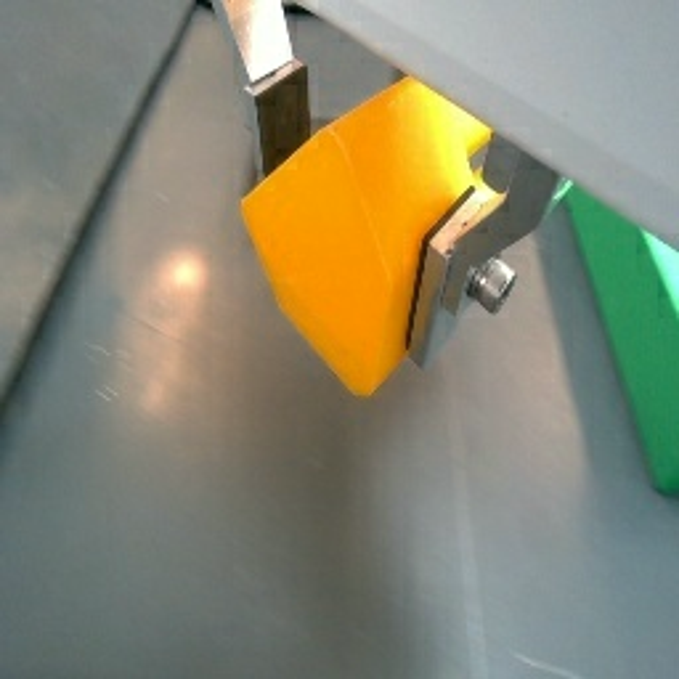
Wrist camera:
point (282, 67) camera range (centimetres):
14.4
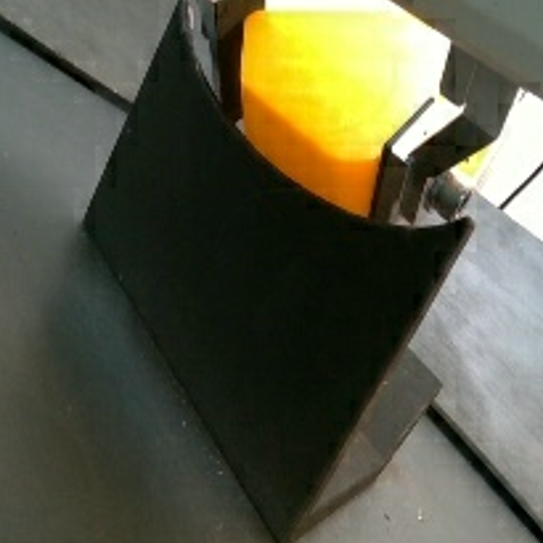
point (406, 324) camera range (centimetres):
9.6
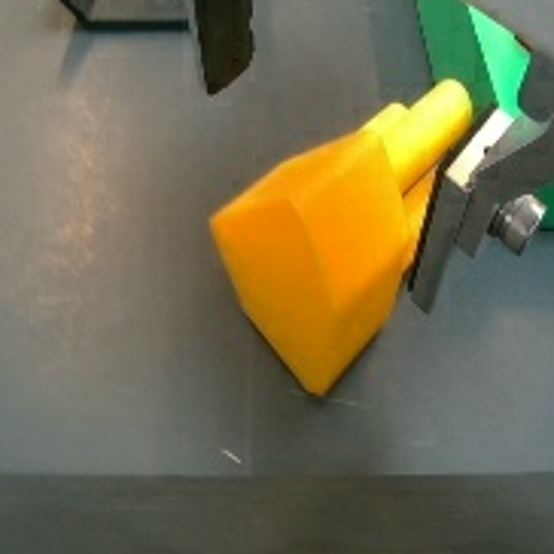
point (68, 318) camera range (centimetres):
20.3
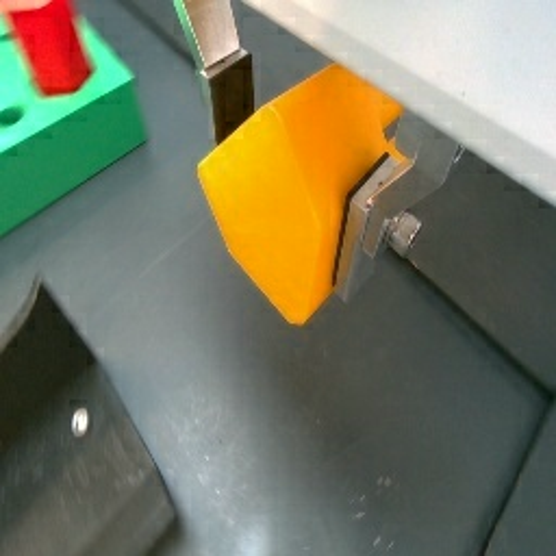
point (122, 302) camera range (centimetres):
25.1
